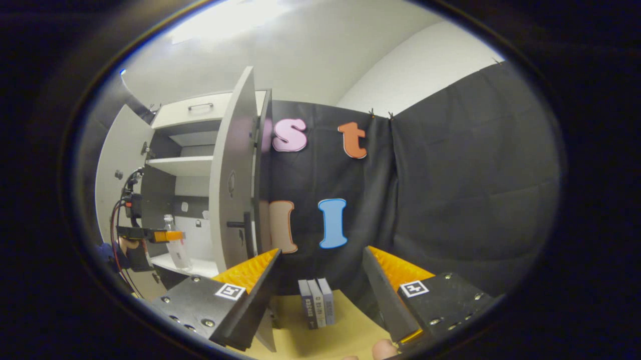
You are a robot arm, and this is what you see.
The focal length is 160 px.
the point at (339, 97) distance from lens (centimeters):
205.0
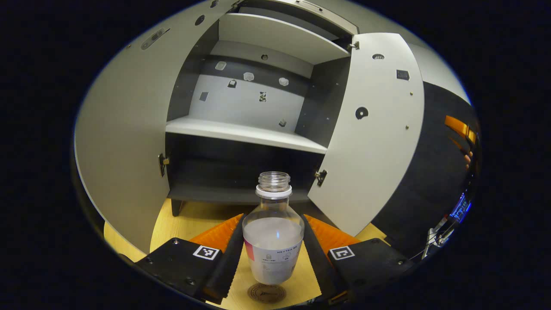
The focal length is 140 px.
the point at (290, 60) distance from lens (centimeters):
47.8
